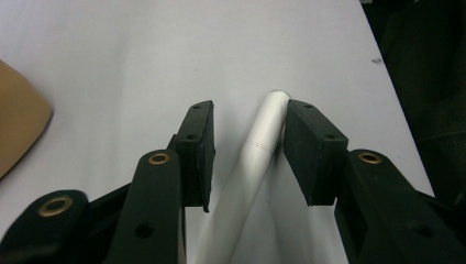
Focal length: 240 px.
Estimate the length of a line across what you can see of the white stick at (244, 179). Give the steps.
Physical size ≈ 1.2 cm
Edge pixels: (231, 174), (258, 185)
Size in pixels = √((258 − 231)² + (185 − 174)²) = 29 px
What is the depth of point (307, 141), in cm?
7.2
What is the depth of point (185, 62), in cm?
13.1
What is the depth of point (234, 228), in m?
0.088
